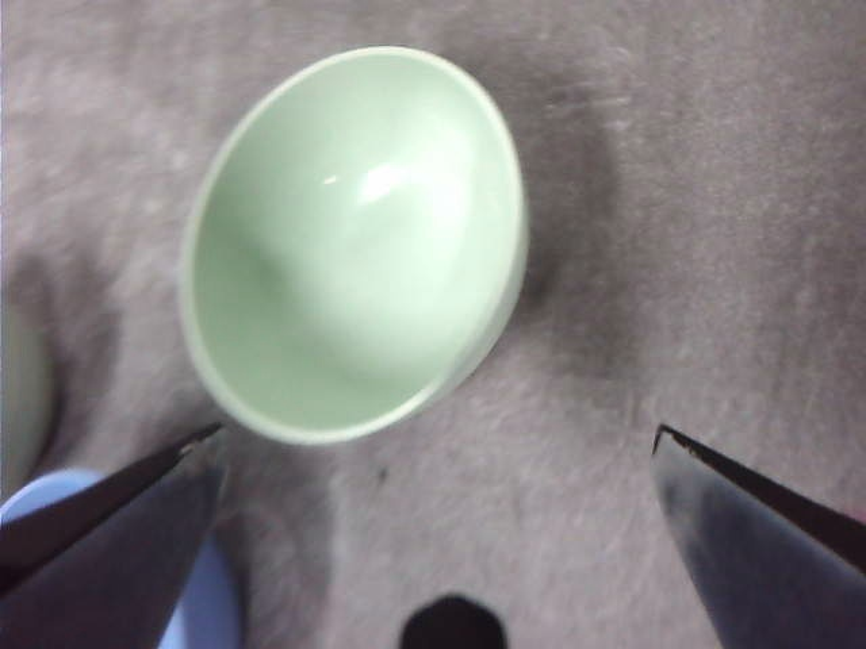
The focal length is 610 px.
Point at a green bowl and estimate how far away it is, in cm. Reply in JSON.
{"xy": [356, 246], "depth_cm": 26.7}
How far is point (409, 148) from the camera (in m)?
0.246
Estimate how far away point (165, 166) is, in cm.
33.4
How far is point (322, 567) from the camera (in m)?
0.249
